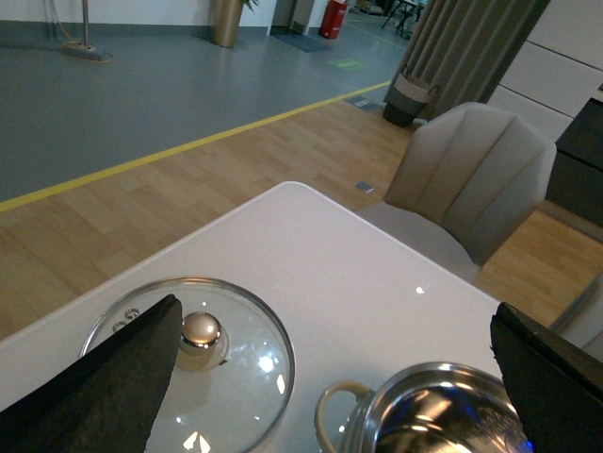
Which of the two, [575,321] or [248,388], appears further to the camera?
[575,321]

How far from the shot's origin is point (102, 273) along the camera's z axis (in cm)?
139.6

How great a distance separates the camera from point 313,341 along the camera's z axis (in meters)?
0.513

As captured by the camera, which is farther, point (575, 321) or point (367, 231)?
point (575, 321)

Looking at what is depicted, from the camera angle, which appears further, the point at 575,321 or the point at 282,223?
the point at 575,321

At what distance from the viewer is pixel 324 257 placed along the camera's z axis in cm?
66.2

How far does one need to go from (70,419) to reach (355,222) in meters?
0.732

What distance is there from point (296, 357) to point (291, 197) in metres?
0.373

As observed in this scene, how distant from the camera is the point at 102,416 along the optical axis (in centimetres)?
6.7

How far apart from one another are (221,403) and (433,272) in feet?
1.554

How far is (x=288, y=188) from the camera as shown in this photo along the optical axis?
800mm

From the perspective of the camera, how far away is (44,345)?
0.412 meters

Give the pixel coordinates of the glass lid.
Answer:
[236,378]

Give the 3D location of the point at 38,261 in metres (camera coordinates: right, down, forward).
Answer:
(-0.953, 0.109, 1.352)

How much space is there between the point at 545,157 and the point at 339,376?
107.7 cm

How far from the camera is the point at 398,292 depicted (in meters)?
0.646

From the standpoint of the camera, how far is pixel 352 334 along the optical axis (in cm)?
54.4

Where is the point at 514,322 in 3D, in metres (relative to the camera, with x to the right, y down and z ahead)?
(0.052, 0.022, 0.091)
